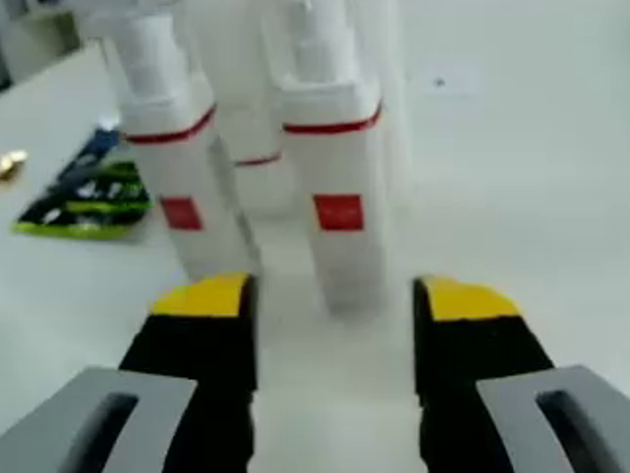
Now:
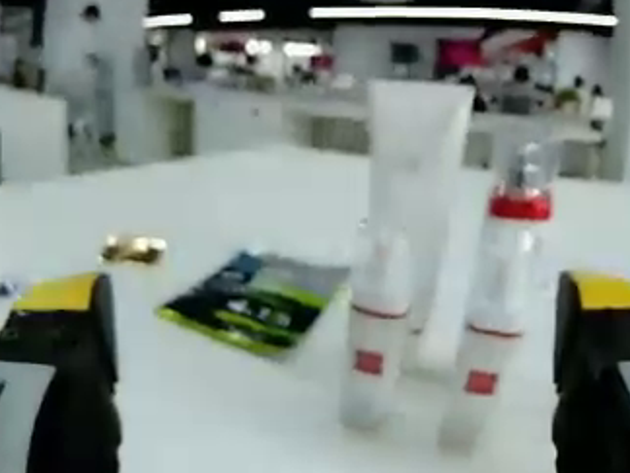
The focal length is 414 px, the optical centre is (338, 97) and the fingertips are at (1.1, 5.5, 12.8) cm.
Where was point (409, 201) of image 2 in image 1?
out of view
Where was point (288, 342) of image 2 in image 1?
[139, 214]
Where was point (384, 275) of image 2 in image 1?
[152, 78]
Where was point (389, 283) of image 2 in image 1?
[163, 87]
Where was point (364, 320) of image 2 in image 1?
[152, 153]
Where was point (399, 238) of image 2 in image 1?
[156, 17]
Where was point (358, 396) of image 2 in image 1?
[190, 262]
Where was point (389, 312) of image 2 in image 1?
[175, 130]
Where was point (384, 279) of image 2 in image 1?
[154, 84]
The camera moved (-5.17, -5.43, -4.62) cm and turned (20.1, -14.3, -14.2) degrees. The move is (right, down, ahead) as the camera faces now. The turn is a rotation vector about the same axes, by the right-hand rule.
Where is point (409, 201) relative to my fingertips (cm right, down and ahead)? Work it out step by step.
Same point in image 1: out of view, so can't triangulate
Depth ≈ 22.9 cm
Right of the camera ≈ 4.0 cm
Down from the camera ≈ 5.9 cm
Offset = (right, down, depth) - fingertips = (4.0, 5.9, 22.9) - (1.1, 5.5, 12.8) = (2.9, 0.4, 10.1) cm
Between the fingers? no
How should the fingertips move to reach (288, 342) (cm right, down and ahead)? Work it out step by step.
Same point in image 1: (139, 214)
Lens distortion: too large to triangulate
Depth ≈ 26.0 cm
Right of the camera ≈ -3.6 cm
Down from the camera ≈ 17.6 cm
Offset = (right, down, depth) - fingertips = (-3.6, 17.6, 26.0) - (1.1, 5.5, 12.8) = (-4.7, 12.1, 13.2) cm
Between the fingers? no
